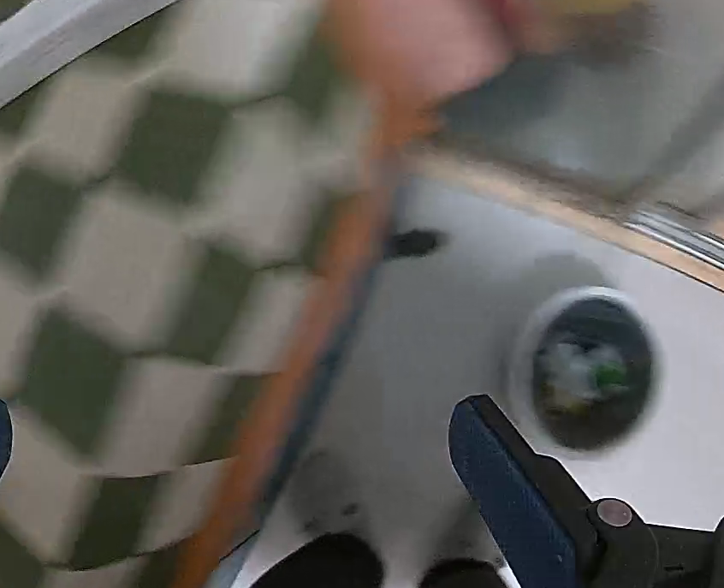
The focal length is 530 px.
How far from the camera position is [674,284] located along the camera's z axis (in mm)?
803

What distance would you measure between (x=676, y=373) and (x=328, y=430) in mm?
604

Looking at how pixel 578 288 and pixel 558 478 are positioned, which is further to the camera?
pixel 578 288

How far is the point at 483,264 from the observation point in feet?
2.729

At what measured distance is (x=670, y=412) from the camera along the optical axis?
2.560ft

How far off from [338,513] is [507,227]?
0.525 m

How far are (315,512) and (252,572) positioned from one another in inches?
6.23

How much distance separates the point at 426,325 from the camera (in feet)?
2.713

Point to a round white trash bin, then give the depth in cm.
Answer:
(589, 369), 81.7 cm

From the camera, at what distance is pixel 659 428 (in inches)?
30.67

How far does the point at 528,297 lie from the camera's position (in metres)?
0.821

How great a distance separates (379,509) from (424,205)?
0.487 meters

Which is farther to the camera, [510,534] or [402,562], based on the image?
[402,562]

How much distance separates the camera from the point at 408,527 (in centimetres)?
78.9

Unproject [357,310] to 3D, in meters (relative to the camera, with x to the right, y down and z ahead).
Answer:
(-0.007, 0.026, 0.838)

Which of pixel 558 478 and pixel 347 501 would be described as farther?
pixel 347 501

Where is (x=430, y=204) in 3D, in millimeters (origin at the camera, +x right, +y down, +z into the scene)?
(113, -141, 849)

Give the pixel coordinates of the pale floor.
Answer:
(704, 480)

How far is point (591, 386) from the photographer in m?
0.813
